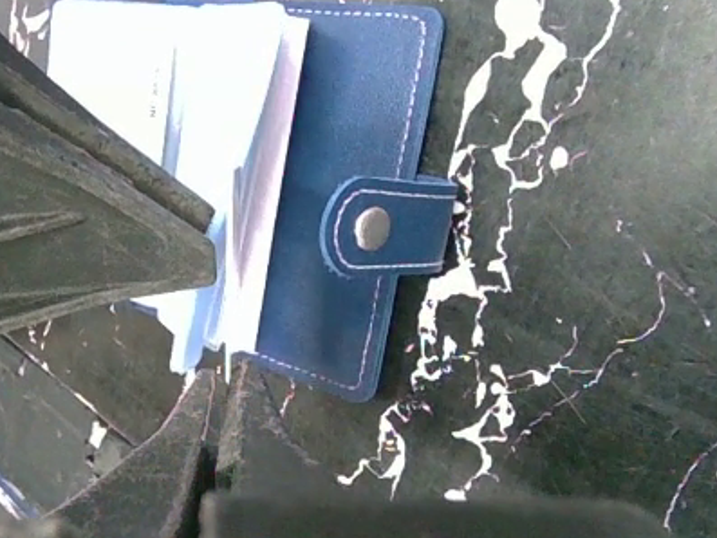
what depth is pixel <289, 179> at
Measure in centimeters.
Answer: 22.2
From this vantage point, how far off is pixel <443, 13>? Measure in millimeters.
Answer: 200
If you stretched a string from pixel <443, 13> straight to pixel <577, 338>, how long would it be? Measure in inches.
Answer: 3.4
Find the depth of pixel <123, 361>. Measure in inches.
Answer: 10.9
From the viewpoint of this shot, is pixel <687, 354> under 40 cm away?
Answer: Yes
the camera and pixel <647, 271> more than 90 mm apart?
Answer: Yes
